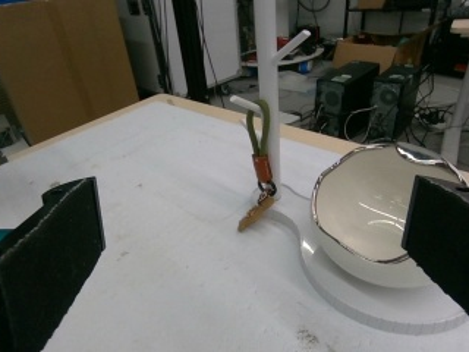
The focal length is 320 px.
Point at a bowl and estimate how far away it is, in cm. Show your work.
Location: (364, 187)
Edge pixels: (358, 276), (404, 143)
Span in the image = √((404 - 358)² + (276 - 143)²) = 141 px
Real span ≈ 12.9 cm
Depth = focal length × real span / span in the image = 320 × 12.9 / 141 = 29.3 cm
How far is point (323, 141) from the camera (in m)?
0.573
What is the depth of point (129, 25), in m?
2.288
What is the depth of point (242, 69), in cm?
302.2
